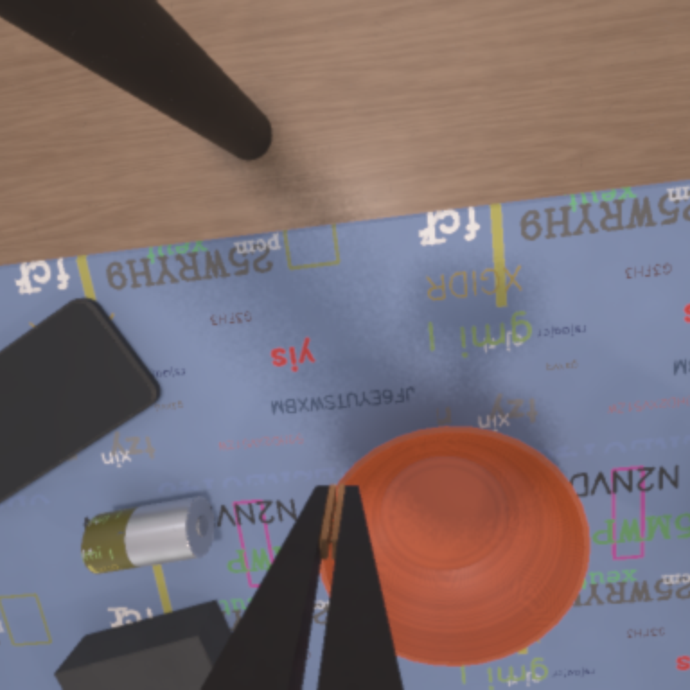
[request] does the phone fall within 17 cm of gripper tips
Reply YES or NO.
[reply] NO
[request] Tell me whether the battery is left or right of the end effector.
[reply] Left
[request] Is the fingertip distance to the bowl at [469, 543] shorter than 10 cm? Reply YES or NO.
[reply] NO
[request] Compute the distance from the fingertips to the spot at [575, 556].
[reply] ~18 cm
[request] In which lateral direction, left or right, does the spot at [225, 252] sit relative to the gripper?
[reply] Left
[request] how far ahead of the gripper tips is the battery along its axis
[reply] ~11 cm
